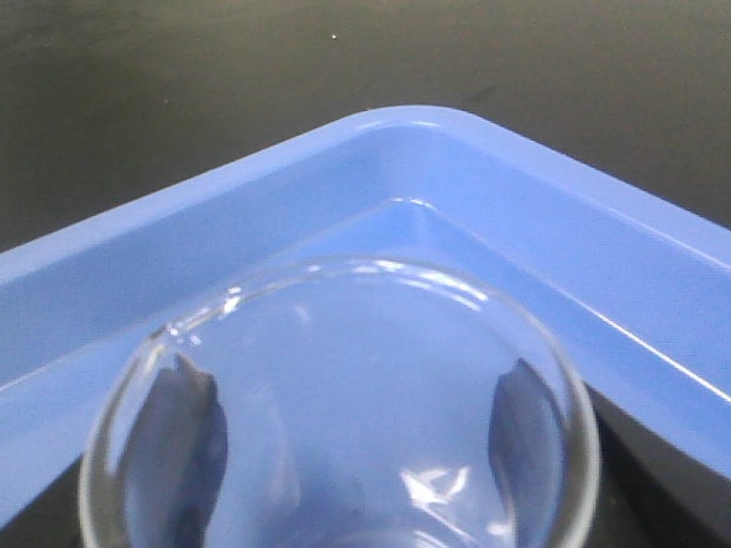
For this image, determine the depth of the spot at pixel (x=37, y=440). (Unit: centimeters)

17.2 centimeters.

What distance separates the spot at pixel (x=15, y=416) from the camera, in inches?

7.0 inches.

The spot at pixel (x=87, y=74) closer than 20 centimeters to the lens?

No.

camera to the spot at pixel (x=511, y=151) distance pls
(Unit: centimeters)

20.7 centimeters.

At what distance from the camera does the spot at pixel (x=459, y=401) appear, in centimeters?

10.9 centimeters.

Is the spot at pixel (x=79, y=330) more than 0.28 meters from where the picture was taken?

No.

